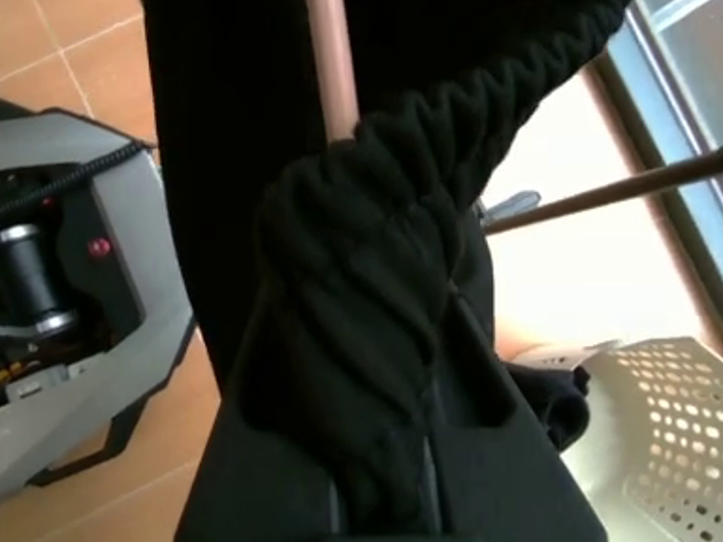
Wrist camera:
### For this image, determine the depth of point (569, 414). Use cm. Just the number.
88.7

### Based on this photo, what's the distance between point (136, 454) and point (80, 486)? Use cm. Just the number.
11.4

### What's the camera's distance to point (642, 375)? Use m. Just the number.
1.115

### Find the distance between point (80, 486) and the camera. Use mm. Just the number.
1032

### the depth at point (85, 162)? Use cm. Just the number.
84.3

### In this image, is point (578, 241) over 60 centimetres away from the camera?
Yes.

